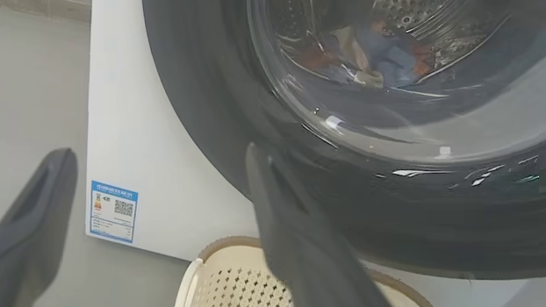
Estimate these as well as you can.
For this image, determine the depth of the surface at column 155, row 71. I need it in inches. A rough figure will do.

That's 18 in.

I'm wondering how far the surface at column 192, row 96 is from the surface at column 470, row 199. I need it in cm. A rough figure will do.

About 30 cm, straight-line.

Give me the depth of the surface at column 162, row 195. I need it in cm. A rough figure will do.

57 cm or so.

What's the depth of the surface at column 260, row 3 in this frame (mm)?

Maybe 417 mm.

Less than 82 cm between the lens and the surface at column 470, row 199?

yes

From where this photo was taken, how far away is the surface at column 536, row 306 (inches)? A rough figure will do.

About 31 in.

